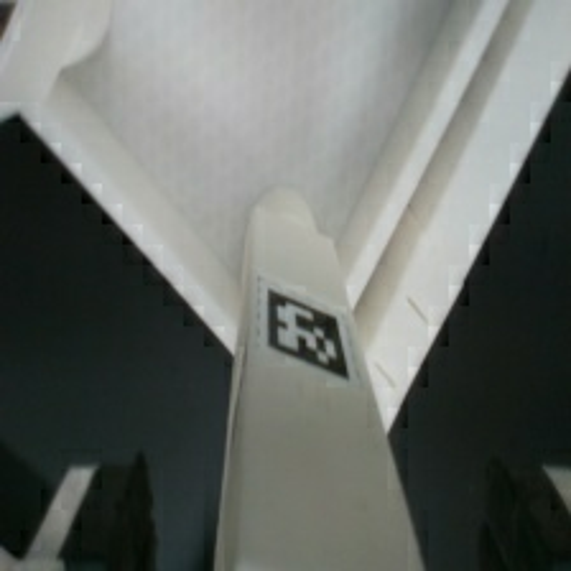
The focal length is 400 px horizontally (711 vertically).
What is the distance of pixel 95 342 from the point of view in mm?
190

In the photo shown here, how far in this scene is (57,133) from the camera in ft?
0.46

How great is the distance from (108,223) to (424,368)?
15.5 centimetres

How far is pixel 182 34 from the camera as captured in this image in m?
0.16

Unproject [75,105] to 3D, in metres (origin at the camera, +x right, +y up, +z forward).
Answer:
(-0.083, 0.038, 0.157)

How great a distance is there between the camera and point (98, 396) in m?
0.20

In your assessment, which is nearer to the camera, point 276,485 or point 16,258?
point 276,485

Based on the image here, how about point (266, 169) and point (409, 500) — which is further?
point (409, 500)

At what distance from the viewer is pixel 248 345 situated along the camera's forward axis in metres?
0.10

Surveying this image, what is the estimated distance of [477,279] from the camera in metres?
0.19

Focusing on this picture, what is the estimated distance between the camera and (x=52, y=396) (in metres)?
0.19

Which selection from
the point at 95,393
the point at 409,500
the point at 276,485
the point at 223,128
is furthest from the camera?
the point at 409,500

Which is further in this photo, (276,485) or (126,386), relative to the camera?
(126,386)

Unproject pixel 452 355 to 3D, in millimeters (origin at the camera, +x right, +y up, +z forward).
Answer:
(81, -21, 202)

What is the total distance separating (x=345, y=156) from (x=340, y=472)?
0.11 meters

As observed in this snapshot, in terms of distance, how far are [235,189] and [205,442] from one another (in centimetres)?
7.6

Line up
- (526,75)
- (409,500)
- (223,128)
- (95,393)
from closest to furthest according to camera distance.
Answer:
(526,75), (223,128), (95,393), (409,500)

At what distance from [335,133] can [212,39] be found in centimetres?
5.5

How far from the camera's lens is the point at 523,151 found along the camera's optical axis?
0.15 metres

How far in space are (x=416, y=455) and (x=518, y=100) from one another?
0.11m

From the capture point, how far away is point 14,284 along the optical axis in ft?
0.59

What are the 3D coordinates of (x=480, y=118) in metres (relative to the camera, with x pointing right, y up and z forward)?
(0.070, 0.034, 0.148)

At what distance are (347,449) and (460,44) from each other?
0.10 m
